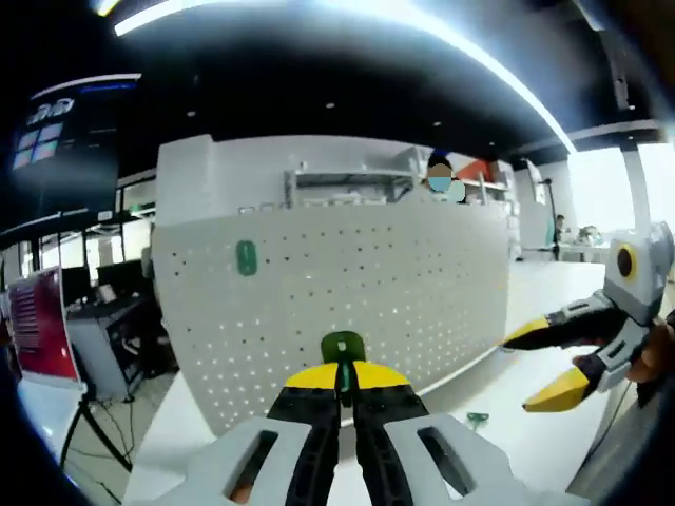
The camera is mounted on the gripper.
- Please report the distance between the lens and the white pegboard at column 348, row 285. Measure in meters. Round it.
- 0.32 meters
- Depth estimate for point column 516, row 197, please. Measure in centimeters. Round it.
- 378 centimeters
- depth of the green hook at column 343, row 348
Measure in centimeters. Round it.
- 11 centimeters
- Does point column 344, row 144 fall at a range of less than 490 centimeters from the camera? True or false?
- True
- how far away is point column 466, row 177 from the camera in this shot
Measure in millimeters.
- 3572 millimeters
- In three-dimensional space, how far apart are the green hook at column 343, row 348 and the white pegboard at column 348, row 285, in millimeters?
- 205 millimeters
